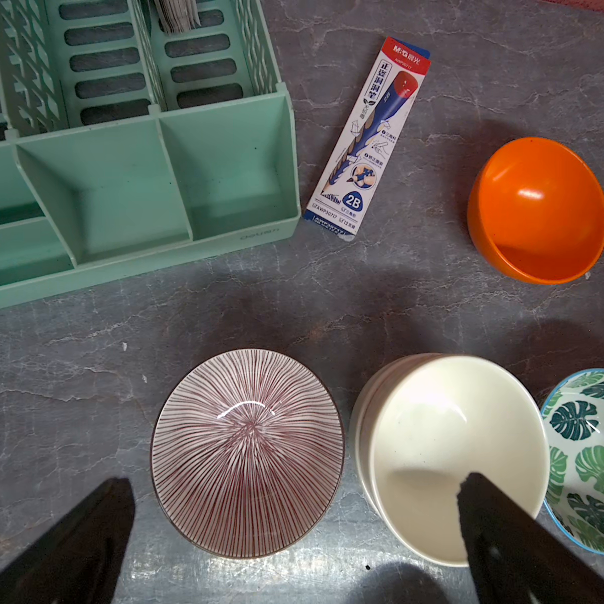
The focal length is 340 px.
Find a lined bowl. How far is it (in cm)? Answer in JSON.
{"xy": [247, 449], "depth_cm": 24.3}
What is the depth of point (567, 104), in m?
0.350
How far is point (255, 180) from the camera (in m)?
0.293
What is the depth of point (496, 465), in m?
0.233
